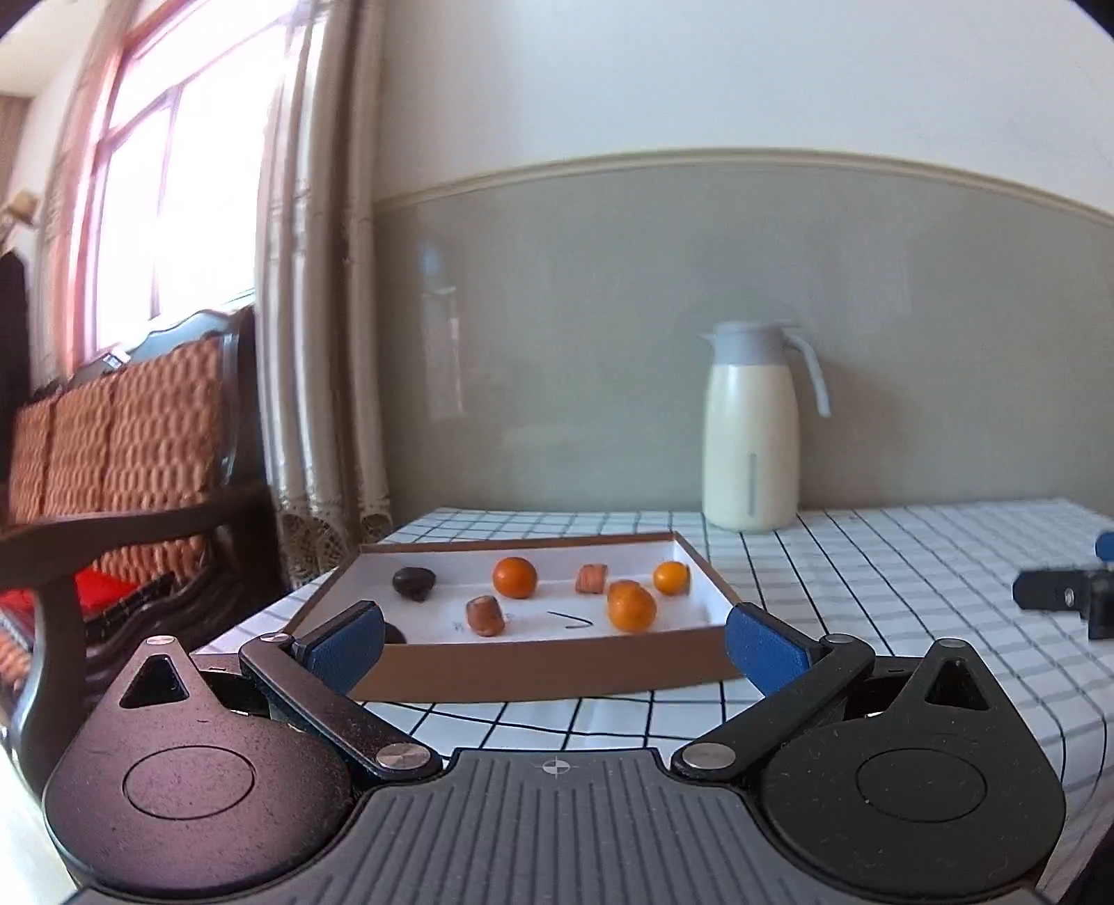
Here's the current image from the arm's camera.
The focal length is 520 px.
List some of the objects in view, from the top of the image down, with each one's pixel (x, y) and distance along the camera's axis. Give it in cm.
- beige curtain: [315, 300]; 73.5 cm
- white thermal jug: [751, 479]; 63.8 cm
- orange fruit: [514, 577]; 48.5 cm
- orange fruit: [672, 578]; 47.8 cm
- brown cork: [590, 578]; 49.2 cm
- black oval object: [413, 583]; 48.7 cm
- orange fruit: [631, 608]; 40.6 cm
- brown cork: [484, 617]; 41.5 cm
- brown tray: [558, 642]; 32.3 cm

